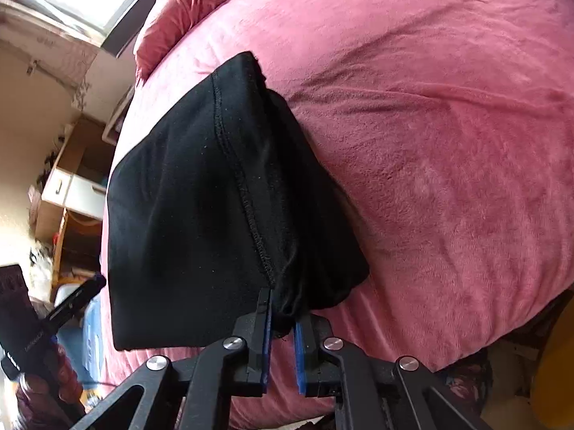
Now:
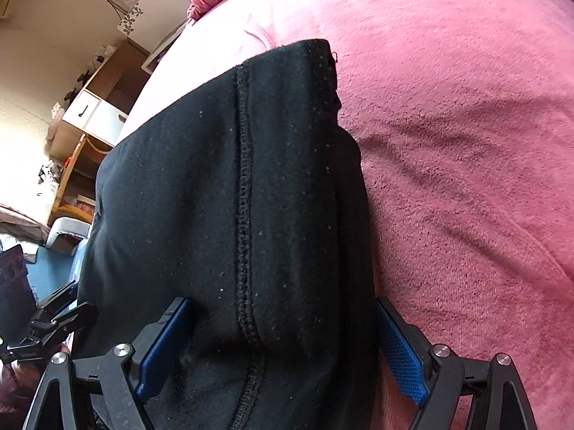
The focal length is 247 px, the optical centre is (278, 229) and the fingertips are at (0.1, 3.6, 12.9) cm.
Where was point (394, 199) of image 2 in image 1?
[316, 114]
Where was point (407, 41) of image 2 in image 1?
[304, 41]
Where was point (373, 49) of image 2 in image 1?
[285, 53]
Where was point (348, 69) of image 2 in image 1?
[274, 69]
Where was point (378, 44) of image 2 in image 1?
[287, 50]
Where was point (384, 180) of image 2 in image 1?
[308, 109]
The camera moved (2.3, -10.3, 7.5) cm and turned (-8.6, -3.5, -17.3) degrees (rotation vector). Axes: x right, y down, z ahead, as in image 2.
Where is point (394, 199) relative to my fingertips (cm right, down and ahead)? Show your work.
Match in image 1: (316, 114)
Lens distortion: too large to triangulate
Depth ≈ 11.1 cm
Right of the camera ≈ 5.7 cm
Down from the camera ≈ -1.5 cm
From the fingertips = (right, down, depth) - fingertips = (5.7, -1.5, 11.1) - (0.1, 3.6, 12.9) = (5.6, -5.1, -1.8) cm
Would the fingertips close on that exact spot? no
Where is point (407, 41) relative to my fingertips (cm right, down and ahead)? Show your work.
Match in image 1: (304, 41)
Lens distortion: too large to triangulate
Depth ≈ 11.2 cm
Right of the camera ≈ 8.6 cm
Down from the camera ≈ -12.6 cm
From the fingertips = (right, down, depth) - fingertips = (8.6, -12.6, 11.2) - (0.1, 3.6, 12.9) = (8.5, -16.2, -1.7) cm
Would the fingertips close on that exact spot? no
